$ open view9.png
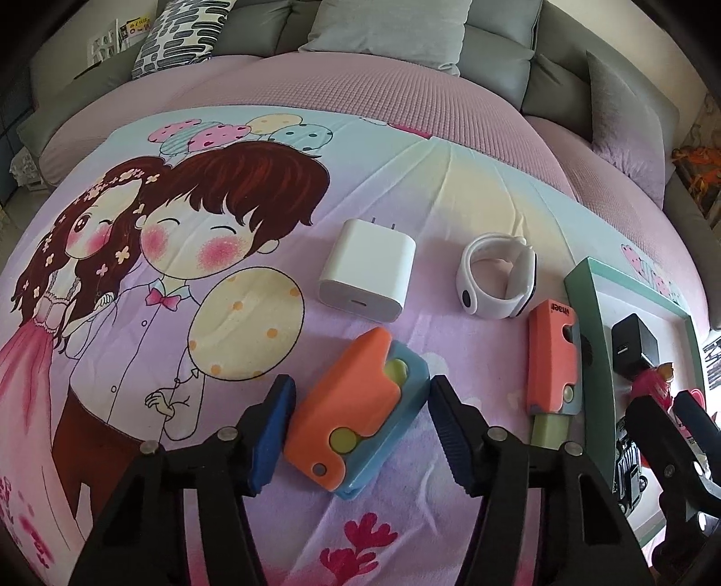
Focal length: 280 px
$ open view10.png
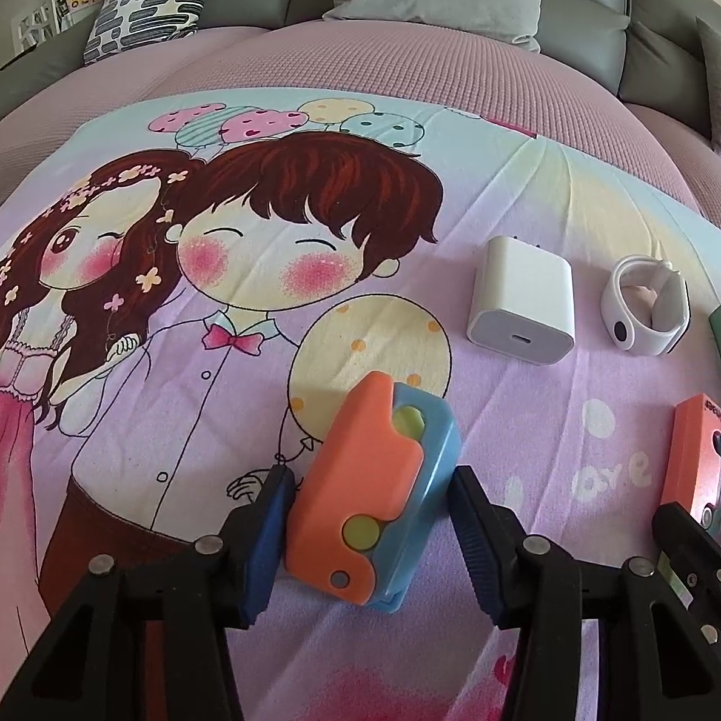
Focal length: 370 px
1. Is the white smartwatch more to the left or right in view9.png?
Right.
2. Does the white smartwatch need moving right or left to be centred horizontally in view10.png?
Left.
